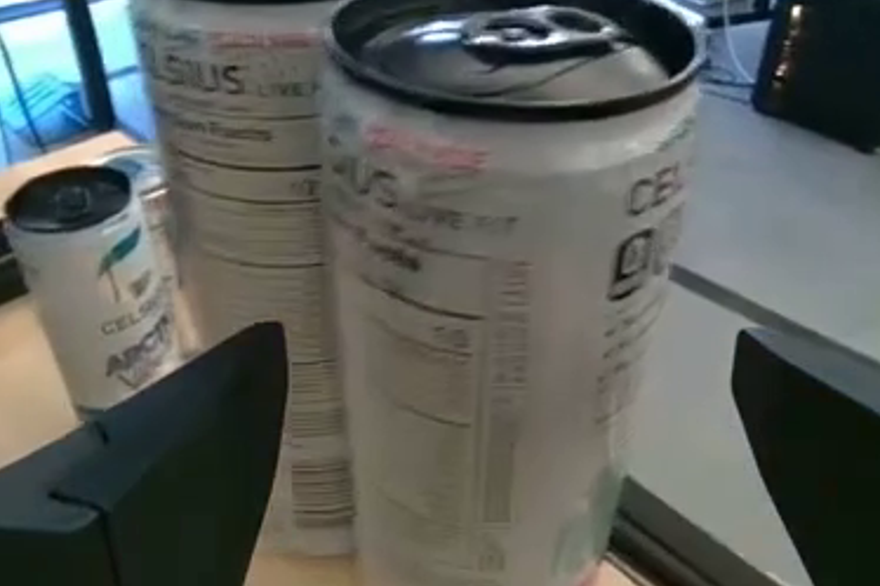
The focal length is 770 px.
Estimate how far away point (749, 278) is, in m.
1.99
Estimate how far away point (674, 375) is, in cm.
169.9
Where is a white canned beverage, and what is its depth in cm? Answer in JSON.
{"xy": [507, 92], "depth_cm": 10.2}
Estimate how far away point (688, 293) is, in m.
1.94
